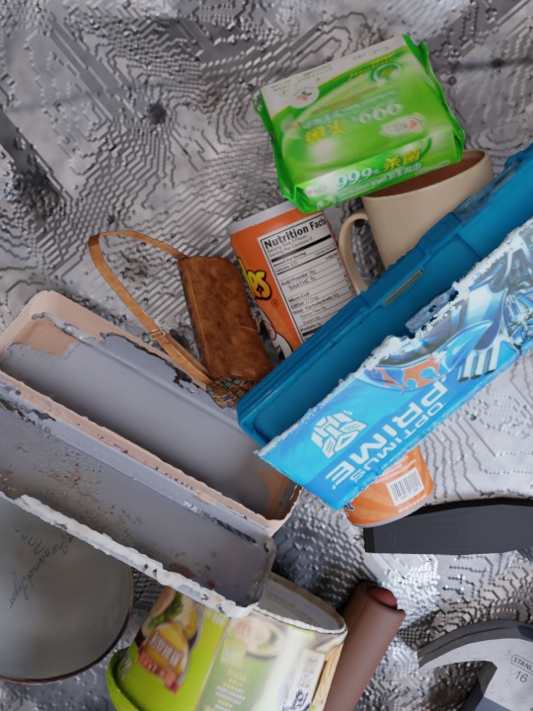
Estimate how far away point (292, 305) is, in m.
0.557
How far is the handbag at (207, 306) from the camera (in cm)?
51.4
